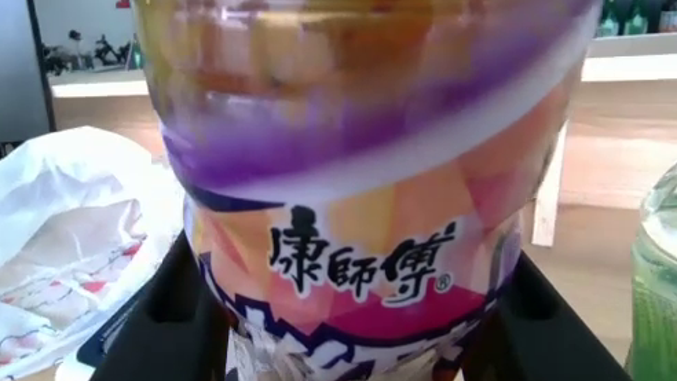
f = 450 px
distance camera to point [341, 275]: 66 millimeters
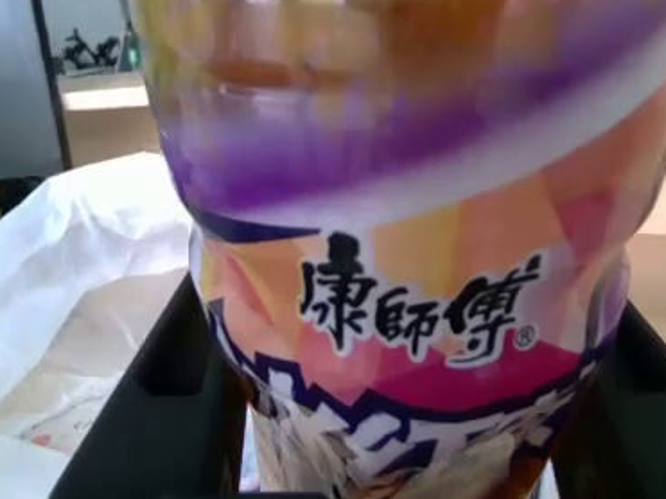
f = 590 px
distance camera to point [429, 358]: 68 millimeters
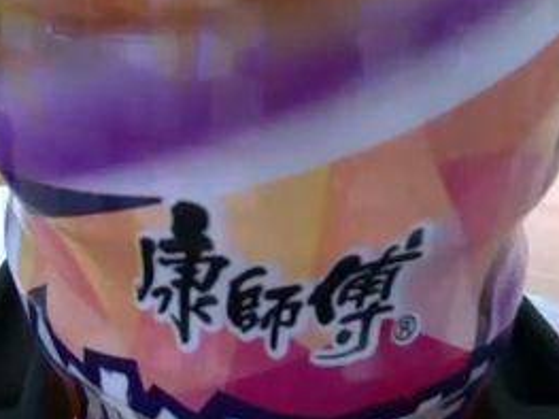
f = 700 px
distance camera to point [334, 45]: 54 millimeters
